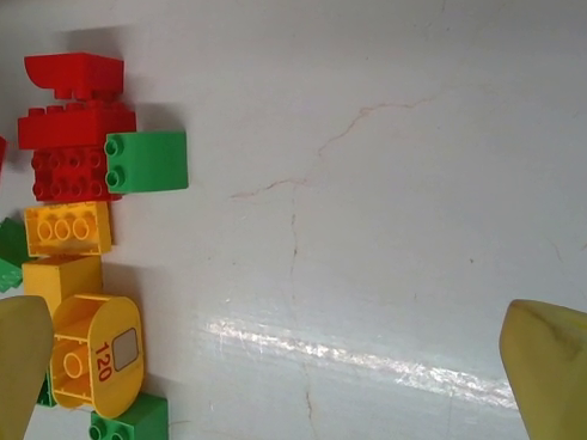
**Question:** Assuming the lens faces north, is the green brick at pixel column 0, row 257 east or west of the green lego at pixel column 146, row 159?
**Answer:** West.

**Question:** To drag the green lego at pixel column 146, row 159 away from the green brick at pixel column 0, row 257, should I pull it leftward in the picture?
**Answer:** No.

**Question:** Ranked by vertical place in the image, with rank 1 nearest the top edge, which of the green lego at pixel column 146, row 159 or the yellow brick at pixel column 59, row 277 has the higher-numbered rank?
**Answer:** The yellow brick.

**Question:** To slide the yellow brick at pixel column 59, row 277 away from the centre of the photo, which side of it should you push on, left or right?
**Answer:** Right.

